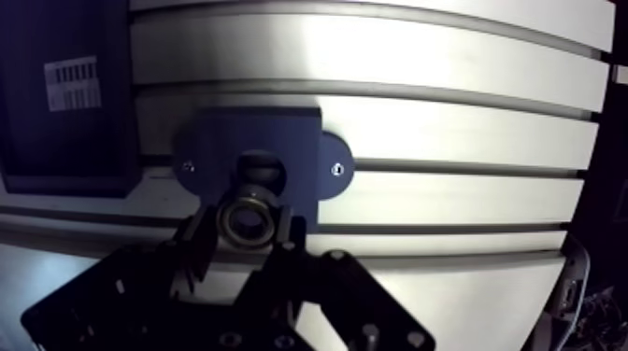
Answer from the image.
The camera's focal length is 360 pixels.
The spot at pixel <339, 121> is 0 centimetres above the table.
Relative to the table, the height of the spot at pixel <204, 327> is 15 centimetres.
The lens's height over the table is 22 centimetres.
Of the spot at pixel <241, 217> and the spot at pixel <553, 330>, the spot at pixel <553, 330> is lower.
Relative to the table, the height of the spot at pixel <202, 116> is 2 centimetres.
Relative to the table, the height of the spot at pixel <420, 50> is 0 centimetres.
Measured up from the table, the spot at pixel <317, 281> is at 12 centimetres.
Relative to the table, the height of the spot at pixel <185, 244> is 11 centimetres.
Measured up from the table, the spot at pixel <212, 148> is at 2 centimetres.
